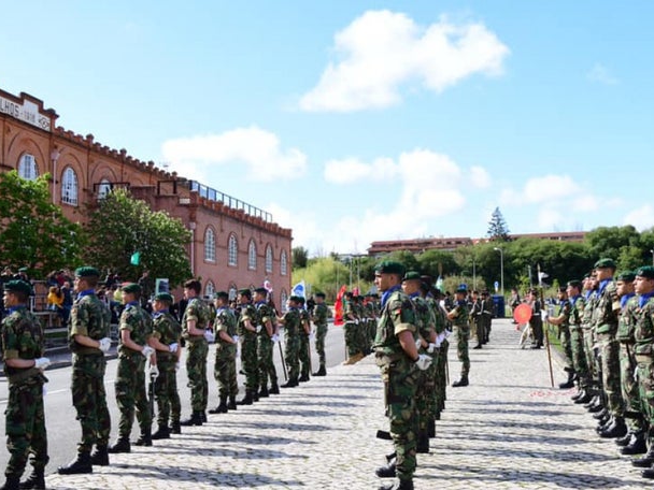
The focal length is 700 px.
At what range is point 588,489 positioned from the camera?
258 inches

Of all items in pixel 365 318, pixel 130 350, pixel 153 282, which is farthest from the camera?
pixel 153 282

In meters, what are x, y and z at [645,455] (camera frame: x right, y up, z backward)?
(3.63, -2.40, -7.79)

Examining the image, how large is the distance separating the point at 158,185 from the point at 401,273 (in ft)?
142

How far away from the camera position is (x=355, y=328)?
19858 millimetres

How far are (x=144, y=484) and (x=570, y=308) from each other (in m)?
9.07

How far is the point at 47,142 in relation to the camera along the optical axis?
40.6 meters

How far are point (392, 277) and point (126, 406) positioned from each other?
379cm

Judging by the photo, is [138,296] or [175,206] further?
[175,206]

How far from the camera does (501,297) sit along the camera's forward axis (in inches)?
2362

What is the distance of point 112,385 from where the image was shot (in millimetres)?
15619

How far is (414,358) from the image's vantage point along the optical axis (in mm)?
6639

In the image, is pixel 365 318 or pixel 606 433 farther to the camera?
pixel 365 318

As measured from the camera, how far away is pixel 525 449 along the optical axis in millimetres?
8401

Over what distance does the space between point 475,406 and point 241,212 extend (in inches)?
1832

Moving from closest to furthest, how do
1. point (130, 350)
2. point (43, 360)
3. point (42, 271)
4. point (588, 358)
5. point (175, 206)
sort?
point (43, 360), point (130, 350), point (588, 358), point (42, 271), point (175, 206)

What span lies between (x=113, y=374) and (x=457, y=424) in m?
10.6

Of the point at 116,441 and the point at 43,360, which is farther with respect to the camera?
the point at 116,441

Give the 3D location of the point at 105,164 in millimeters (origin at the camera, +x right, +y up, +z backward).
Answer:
(-14604, 5302, -46660)

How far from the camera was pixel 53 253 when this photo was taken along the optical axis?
2969 centimetres

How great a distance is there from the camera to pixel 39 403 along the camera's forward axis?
702 centimetres

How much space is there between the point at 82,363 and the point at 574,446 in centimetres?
597

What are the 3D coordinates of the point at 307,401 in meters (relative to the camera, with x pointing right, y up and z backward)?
(-0.36, -2.89, -12.86)
